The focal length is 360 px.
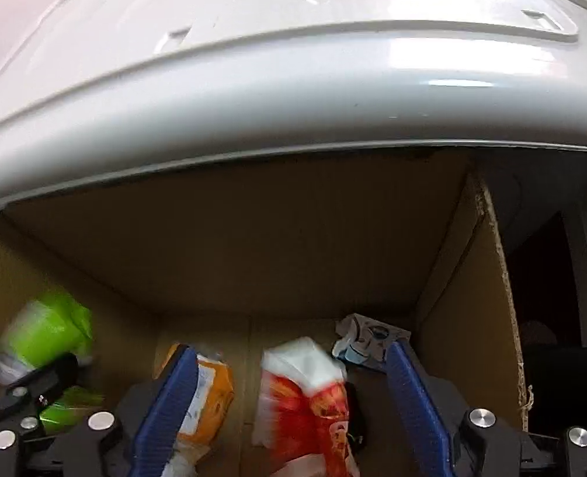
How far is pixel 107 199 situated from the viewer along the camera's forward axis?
20.8cm

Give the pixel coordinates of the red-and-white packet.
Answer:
(312, 416)

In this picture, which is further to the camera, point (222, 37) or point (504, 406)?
point (222, 37)

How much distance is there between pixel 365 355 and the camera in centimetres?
36.9

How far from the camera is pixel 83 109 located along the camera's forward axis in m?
0.174

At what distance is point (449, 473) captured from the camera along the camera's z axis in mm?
57

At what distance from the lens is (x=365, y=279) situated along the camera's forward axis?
313 millimetres

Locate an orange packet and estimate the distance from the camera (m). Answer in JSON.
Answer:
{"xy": [207, 399], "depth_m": 0.387}

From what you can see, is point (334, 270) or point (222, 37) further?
point (334, 270)

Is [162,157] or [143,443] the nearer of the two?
[143,443]

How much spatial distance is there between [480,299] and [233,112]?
5.86 inches

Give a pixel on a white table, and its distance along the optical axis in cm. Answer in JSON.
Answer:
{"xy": [289, 89], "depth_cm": 13.8}

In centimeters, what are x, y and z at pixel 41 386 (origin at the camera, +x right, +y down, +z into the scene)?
(-10.6, 6.1, 11.4)

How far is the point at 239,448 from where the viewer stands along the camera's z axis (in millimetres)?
383

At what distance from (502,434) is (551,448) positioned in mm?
18

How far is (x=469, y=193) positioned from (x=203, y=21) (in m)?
0.191

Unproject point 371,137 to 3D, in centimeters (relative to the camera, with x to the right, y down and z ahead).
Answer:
(3.1, -4.1, 13.8)

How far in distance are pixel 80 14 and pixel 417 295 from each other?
0.494 metres

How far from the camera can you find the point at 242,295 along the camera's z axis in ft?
1.204

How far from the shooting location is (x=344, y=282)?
32.2cm

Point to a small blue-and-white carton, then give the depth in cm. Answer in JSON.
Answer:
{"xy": [371, 337], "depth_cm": 37.5}
